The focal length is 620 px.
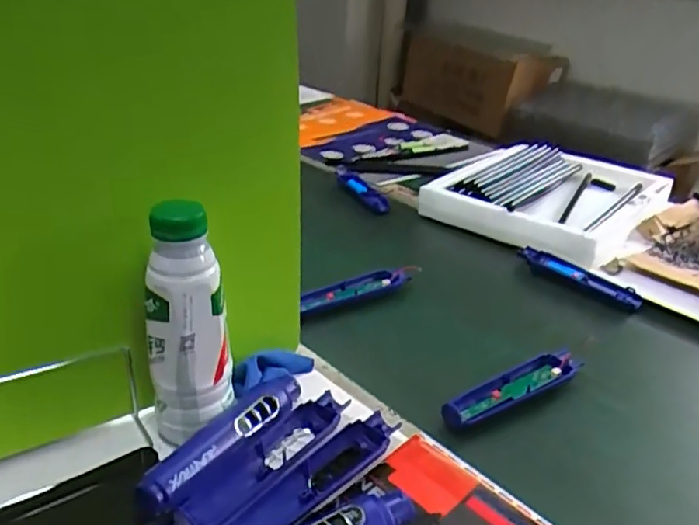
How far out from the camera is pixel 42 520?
50.9 centimetres

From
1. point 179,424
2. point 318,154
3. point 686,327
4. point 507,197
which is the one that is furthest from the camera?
point 318,154

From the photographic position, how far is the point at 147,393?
0.556 metres

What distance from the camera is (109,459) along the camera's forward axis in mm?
484

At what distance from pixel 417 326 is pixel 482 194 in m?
0.370

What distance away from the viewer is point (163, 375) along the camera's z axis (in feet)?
1.577

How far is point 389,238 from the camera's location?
3.252ft

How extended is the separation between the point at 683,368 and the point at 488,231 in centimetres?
35.8

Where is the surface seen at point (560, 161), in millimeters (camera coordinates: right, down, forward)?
(402, -193, 1175)

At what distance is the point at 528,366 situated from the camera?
0.625 metres

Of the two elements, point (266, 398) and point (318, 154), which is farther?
point (318, 154)

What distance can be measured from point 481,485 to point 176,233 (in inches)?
11.70

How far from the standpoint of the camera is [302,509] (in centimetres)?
45.5

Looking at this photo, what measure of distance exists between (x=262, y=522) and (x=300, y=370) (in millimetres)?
185

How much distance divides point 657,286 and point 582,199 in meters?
0.282

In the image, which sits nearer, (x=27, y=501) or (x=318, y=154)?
(x=27, y=501)

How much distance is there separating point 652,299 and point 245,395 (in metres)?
0.542

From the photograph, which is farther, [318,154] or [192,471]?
[318,154]

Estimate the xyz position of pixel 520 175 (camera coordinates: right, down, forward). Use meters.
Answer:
(0.312, -0.159, 1.122)

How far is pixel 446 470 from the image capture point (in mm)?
486

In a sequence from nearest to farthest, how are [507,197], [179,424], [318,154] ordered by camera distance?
[179,424], [507,197], [318,154]

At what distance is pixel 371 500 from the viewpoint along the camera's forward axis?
17.29 inches

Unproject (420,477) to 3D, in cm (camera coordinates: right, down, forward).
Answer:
(5.5, 16.7, 48.0)
